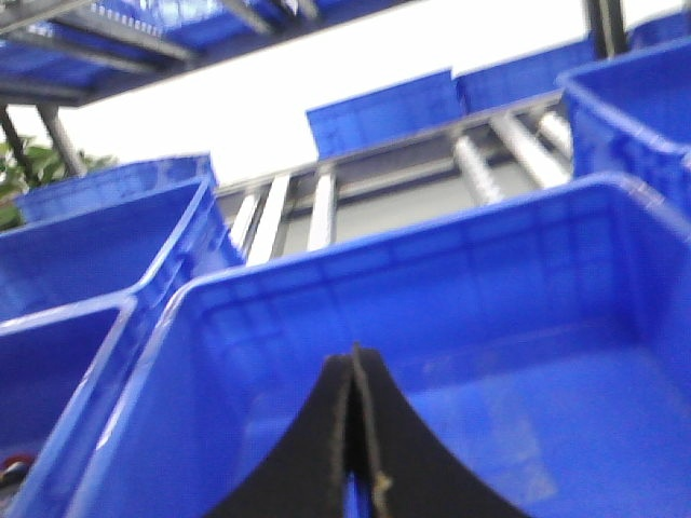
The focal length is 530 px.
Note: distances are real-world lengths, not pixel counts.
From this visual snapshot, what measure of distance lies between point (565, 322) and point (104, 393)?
425mm

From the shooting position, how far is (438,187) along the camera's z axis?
1052mm

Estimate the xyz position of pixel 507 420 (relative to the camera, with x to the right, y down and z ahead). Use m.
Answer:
(0.138, 0.150, 0.464)

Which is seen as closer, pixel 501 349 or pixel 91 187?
pixel 501 349

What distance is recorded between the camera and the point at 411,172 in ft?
3.62

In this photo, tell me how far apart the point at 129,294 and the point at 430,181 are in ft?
2.32

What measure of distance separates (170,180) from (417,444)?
1.74 m

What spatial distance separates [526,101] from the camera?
3.547 feet

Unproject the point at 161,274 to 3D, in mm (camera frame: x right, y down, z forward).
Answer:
(-205, 29, 578)

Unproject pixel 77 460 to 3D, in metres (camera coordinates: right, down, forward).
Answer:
(-0.194, 0.151, 0.380)

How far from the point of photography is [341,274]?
0.50m

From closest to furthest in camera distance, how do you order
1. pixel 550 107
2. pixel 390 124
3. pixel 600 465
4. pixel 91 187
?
pixel 600 465 → pixel 550 107 → pixel 390 124 → pixel 91 187

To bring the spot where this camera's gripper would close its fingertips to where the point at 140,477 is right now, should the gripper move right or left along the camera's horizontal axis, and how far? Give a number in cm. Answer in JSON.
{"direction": "left", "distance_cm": 14.7}

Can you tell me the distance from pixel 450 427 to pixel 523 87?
1375 mm

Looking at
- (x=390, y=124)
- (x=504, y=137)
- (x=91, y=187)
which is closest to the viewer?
(x=504, y=137)

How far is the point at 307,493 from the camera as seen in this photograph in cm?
6.6

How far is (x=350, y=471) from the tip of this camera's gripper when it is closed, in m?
0.03

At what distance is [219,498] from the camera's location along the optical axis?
18.27 inches

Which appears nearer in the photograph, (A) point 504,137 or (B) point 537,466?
(B) point 537,466

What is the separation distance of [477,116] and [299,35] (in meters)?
0.95

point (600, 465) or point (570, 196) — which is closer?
point (600, 465)

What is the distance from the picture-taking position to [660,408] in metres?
0.43

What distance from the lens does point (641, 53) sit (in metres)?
0.69

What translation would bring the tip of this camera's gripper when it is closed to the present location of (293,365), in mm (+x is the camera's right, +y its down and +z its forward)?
(-61, 92, 443)

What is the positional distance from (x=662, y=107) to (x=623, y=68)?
0.08 meters

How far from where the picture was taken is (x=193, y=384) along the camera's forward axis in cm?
47.4

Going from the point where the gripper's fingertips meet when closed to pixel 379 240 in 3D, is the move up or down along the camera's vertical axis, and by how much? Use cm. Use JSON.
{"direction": "up", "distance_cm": 3.9}
